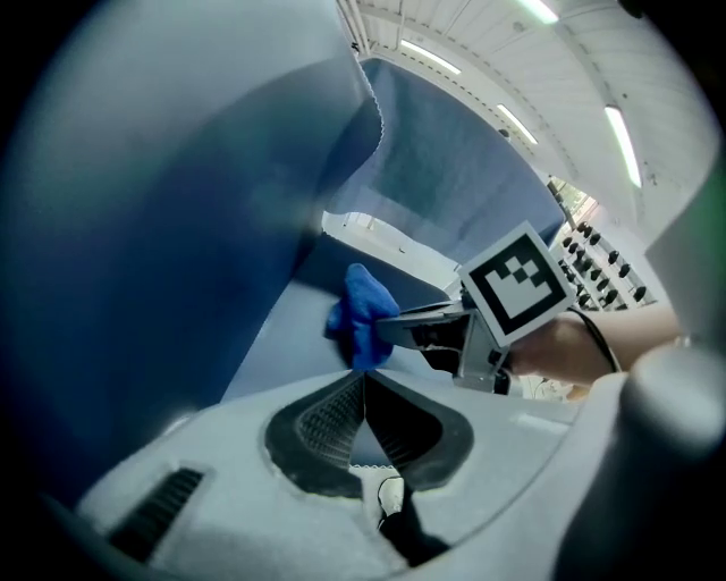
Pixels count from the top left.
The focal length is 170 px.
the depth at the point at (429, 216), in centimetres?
about 39.8 centimetres
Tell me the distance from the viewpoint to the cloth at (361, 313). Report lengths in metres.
about 0.214 metres
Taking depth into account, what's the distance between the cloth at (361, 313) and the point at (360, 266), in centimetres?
about 7.0 centimetres
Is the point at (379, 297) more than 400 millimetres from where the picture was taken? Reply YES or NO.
NO
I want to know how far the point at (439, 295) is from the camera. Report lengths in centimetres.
about 42.1 centimetres
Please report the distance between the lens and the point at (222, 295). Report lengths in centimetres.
about 10.8 centimetres
